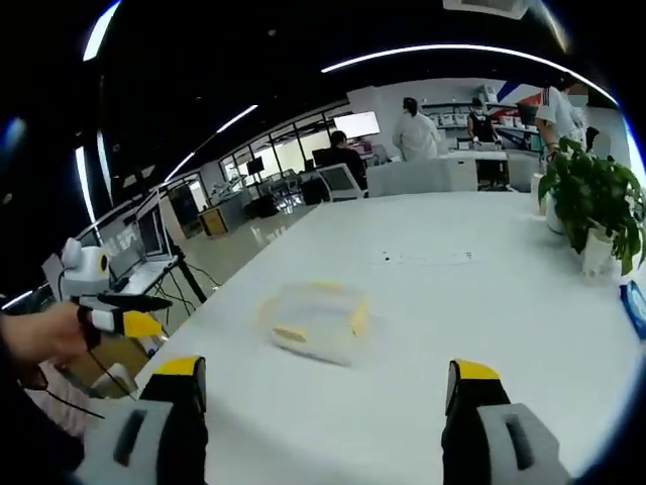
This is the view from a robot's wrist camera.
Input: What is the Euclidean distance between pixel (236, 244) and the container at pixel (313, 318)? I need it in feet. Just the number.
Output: 10.9
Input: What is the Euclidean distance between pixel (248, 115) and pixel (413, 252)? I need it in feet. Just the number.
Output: 16.9
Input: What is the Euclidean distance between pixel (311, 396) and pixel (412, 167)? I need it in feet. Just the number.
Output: 3.4
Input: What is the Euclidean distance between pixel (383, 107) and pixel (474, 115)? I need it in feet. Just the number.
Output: 6.2
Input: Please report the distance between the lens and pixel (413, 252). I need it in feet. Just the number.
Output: 1.7
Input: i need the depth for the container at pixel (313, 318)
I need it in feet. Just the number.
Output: 1.3
